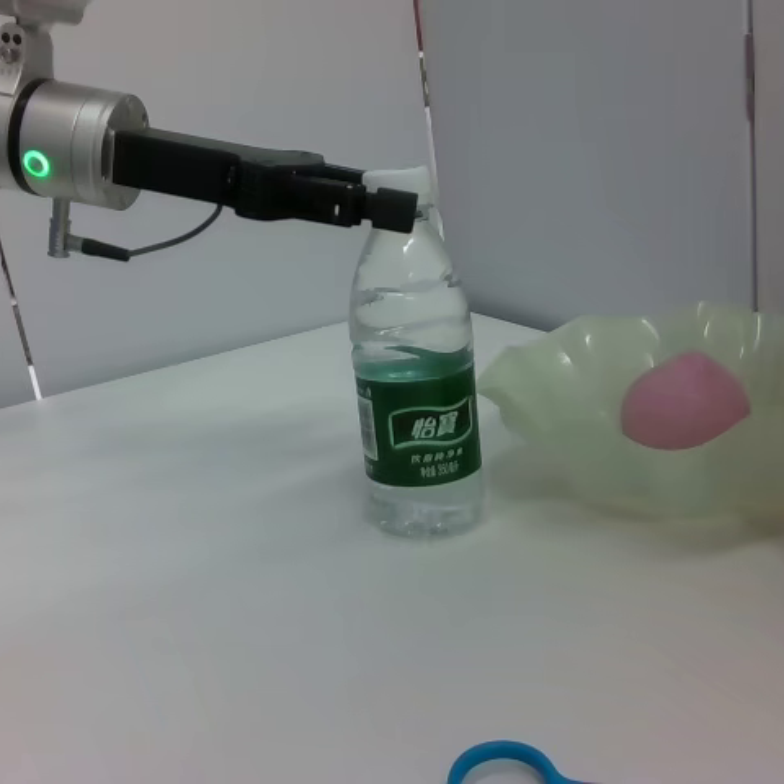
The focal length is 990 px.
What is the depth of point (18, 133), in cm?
45.8
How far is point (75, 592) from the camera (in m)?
0.49
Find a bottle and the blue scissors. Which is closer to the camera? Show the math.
Bottle: pixel (409, 311), depth ≈ 45.6 cm
Blue scissors: pixel (500, 750), depth ≈ 32.9 cm
Compare the depths: 32.9 < 45.6
Closer: blue scissors
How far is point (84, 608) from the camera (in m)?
0.47
